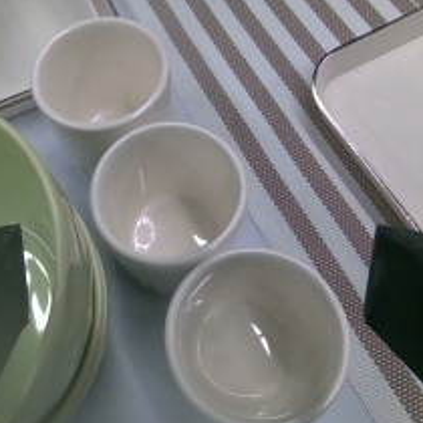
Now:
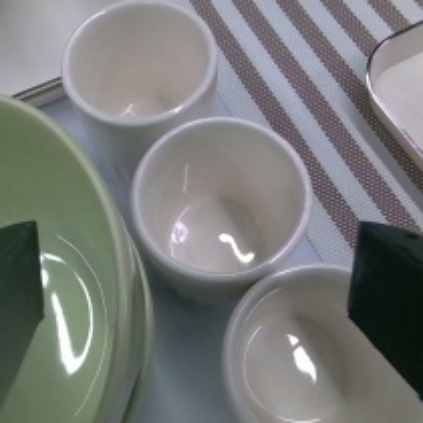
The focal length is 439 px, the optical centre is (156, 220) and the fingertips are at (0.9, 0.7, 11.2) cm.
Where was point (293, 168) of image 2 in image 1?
[230, 163]
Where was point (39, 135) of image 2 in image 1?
[5, 144]
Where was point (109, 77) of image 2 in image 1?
[77, 87]
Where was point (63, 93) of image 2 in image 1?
[34, 103]
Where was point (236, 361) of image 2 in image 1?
[179, 337]
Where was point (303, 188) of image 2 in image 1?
[238, 181]
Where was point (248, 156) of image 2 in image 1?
[195, 154]
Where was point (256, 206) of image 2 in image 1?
[209, 200]
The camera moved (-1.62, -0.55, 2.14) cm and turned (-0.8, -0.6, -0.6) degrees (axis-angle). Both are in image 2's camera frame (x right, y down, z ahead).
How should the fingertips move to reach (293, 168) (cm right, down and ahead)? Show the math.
In image 1: (230, 163)
Lens distortion: small
With the camera's turn undone = (230, 163) rotated by (0.8, 0.6, 0.6) degrees = (236, 157)
Shift in x = 236 - 293 = -57 px
Pixels from centre = 236 - 156 = 80 px
Depth = (focal length × move right - pixels from centre × move ahead) / shift = (439 × (-1.62) - 80 × 2.14) / (-57) = (-711.18 - 171.2) / (-57) = -882.38 / (-57) = 15.5 cm
Right of the camera = (x - centre x) × depth / focal length = (293 - 156) × 15.5 / 439 = 4.8 cm
Down from the camera = (y - centre y) × depth / focal length = (168 - 220) × 15.5 / 439 = -1.8 cm
Offset = (right, down, depth) - fingertips = (4.8, -1.8, 15.5) - (0.9, 0.7, 11.2) = (3.9, -2.5, 4.3) cm
Would closing now pinch that exact spot? no
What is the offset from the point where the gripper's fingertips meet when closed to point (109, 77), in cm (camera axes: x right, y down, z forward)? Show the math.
In image 1: (77, 87)
Lens distortion: small
With the camera's turn undone = (77, 87) rotated by (0.8, 0.6, 0.6) degrees = (83, 80)
Shift in x = 83 - 109 = -26 px
Pixels from centre = 83 - 156 = -73 px
Depth = (focal length × move right - pixels from centre × move ahead) / shift = (439 × (-1.62) - (-73) × 2.14) / (-26) = (-711.18 - (-156.22)) / (-26) = -554.96 / (-26) = 21.3 cm
Right of the camera = (x - centre x) × depth / focal length = (109 - 156) × 21.3 / 439 = -2.3 cm
Down from the camera = (y - centre y) × depth / focal length = (77 - 220) × 21.3 / 439 = -6.9 cm
Offset = (right, down, depth) - fingertips = (-2.3, -6.9, 21.3) - (0.9, 0.7, 11.2) = (-3.2, -7.6, 10.1) cm
Would closing now pinch that exact spot? no
